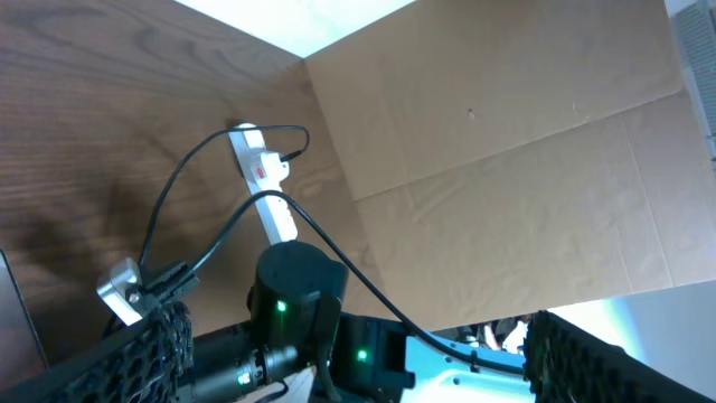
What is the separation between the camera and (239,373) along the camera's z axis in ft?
0.890

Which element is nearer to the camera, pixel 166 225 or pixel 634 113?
pixel 166 225

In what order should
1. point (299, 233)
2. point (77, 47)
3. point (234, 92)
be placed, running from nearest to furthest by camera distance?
1. point (77, 47)
2. point (234, 92)
3. point (299, 233)

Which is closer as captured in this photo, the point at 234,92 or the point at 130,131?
the point at 130,131

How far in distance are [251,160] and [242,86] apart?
0.582ft

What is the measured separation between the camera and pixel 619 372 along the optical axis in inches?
2.60

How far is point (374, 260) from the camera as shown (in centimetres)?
102.8

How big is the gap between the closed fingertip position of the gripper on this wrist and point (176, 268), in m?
0.215

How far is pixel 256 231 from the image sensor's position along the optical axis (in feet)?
1.897

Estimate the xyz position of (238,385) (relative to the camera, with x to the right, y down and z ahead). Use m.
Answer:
(-0.092, 0.138, 0.271)

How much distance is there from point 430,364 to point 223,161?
41.2 cm

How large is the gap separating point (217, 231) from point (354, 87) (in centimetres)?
59.9

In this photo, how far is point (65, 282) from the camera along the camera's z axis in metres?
0.308

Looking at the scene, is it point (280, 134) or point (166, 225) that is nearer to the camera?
point (166, 225)

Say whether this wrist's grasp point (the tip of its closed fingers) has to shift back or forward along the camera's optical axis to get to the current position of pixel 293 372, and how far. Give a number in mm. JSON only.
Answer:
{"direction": "forward", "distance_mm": 194}

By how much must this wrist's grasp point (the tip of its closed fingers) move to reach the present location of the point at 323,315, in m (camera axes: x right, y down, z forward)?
(-0.026, 0.048, 0.169)

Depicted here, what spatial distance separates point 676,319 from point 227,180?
1.700 meters

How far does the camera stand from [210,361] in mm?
266

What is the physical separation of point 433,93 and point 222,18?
49.4 cm

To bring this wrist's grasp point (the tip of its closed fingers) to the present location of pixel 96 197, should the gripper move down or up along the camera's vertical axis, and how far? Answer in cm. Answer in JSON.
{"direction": "up", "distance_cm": 3.8}

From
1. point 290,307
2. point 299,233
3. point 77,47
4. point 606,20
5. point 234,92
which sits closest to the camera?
point 290,307

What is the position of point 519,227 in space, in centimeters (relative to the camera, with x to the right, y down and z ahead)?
(38.4, 6.2, 87.5)

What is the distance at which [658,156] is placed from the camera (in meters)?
0.761

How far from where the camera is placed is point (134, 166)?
1.329 feet

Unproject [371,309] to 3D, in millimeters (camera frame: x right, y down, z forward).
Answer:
(29, 270, 914)

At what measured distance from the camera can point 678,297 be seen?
1357mm

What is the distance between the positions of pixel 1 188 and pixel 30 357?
5.28 inches
